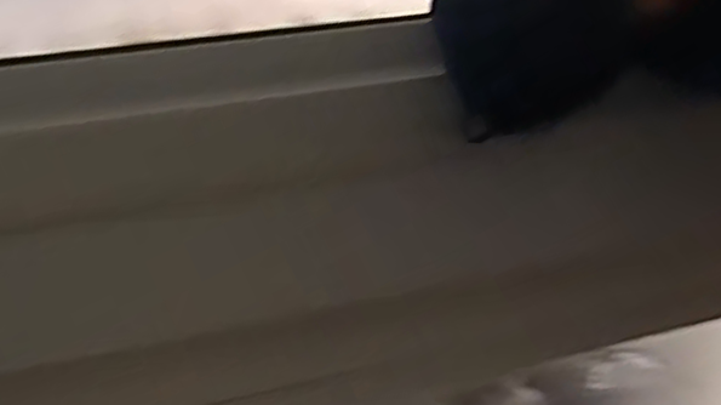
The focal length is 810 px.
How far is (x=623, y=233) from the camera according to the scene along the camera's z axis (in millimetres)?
355

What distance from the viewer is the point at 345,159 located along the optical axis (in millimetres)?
329

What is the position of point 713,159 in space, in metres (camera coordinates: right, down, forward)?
(0.135, -0.018, 0.329)

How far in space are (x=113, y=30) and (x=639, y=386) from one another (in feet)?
0.929

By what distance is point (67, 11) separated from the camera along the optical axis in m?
0.316

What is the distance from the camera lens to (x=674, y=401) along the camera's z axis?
1.305 ft

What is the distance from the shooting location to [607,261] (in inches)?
14.25

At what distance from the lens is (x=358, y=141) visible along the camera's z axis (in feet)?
1.082

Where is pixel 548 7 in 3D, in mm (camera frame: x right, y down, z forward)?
(72, -76, 319)

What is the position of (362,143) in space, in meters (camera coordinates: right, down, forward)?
(0.000, -0.024, 0.330)

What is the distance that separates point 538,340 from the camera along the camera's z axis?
374mm

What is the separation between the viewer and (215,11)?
33.7 centimetres

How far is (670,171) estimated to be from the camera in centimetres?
33.7
